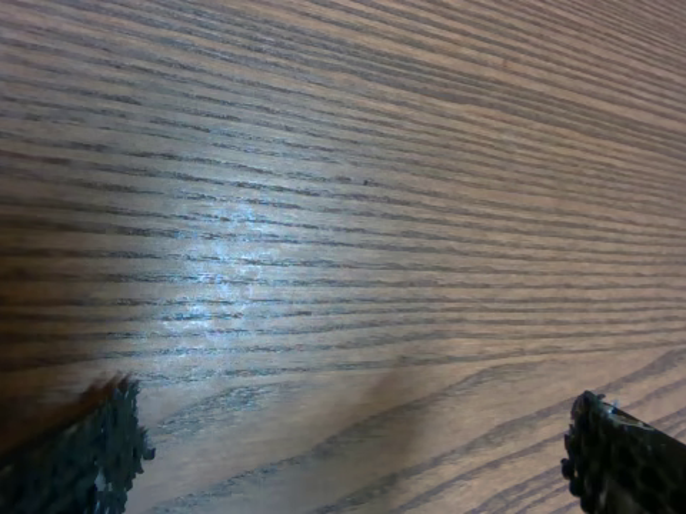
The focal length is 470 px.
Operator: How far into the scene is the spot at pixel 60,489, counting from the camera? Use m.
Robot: 0.075 m
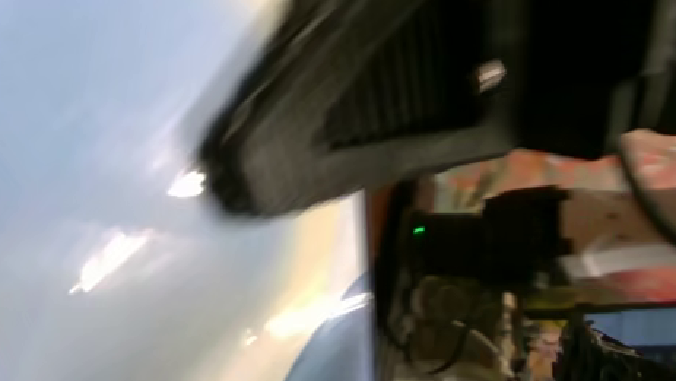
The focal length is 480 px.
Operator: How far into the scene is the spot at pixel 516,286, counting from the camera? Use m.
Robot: 0.404 m
